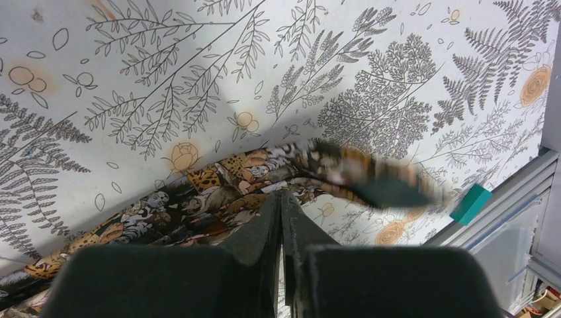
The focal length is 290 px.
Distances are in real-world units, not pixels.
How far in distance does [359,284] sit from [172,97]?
0.154 meters

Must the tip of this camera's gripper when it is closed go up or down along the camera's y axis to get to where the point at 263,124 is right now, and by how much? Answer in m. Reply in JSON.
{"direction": "up", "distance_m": 0.043}

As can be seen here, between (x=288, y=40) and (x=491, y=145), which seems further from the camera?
(x=491, y=145)

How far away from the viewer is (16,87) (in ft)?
0.426

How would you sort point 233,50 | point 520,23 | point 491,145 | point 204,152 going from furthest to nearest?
1. point 491,145
2. point 520,23
3. point 204,152
4. point 233,50

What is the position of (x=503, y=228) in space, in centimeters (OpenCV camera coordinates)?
(33.4, 10.0, 42.9)

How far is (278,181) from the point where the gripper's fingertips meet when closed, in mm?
57

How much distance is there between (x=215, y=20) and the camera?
0.150m

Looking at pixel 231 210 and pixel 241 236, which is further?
pixel 231 210

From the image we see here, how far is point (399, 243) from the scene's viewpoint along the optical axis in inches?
13.05

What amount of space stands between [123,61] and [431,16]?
202 millimetres

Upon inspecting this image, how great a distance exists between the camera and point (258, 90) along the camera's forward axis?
0.177 m

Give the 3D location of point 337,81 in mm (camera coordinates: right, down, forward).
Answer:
(37, -55, 197)

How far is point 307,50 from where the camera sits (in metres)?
0.177

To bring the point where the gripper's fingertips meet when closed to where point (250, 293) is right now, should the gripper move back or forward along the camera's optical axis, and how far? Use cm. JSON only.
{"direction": "back", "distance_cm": 10.0}

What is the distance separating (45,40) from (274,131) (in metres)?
0.126

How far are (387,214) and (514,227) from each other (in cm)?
30.1

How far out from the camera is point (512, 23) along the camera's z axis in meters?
0.238

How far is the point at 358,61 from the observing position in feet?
0.643

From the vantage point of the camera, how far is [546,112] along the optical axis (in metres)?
0.335

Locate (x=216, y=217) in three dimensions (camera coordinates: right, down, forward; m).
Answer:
(-0.047, 0.039, 0.203)

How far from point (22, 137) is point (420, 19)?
249 mm

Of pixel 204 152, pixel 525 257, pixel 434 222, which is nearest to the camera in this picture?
pixel 204 152

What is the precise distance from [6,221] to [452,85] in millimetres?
325

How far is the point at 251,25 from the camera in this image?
15.8 centimetres

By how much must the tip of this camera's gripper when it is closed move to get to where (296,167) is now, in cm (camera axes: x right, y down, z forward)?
(1.0, -1.4, 5.4)
